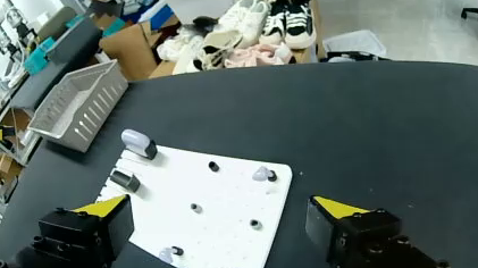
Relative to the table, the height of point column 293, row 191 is 0 millimetres.
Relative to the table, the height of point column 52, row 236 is 221 millimetres.
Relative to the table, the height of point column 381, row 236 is 180 millimetres.
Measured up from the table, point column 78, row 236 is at 218 millimetres.
